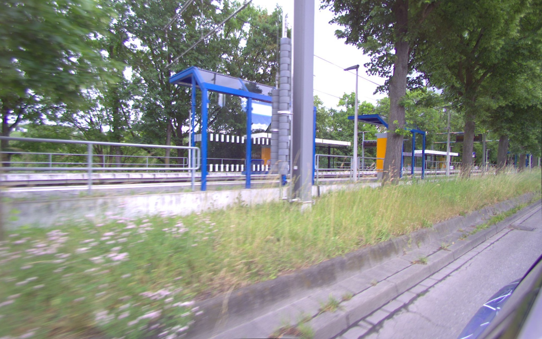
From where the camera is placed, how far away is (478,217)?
6895mm

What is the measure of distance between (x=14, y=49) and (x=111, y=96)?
651 inches

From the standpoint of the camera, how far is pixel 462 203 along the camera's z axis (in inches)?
266

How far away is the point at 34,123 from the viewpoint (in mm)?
23162

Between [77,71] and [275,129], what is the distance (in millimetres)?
3476

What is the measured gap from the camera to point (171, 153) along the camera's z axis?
28.7 metres

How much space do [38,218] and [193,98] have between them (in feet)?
12.0

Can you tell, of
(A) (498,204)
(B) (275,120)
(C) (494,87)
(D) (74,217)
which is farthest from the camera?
(C) (494,87)

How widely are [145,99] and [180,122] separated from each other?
172 inches

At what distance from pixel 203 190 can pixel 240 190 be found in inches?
36.6

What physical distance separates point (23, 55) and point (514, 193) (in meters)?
14.1

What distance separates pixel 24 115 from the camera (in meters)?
22.6

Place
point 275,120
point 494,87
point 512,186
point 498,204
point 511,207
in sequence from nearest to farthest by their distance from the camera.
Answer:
point 275,120 → point 498,204 → point 511,207 → point 512,186 → point 494,87

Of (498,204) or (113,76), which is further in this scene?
(498,204)

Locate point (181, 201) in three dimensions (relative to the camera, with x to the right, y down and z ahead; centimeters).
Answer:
(-170, 67, 552)

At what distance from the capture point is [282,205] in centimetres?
659

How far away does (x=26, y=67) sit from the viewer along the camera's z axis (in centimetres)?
266

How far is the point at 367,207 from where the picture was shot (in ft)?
18.6

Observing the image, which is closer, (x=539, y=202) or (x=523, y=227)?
(x=523, y=227)

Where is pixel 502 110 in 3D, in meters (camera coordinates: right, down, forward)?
(12.59, -2.89, 14.98)

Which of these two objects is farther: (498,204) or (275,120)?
(498,204)

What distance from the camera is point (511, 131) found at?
1870cm

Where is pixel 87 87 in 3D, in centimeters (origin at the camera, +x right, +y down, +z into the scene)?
(-202, -85, 315)
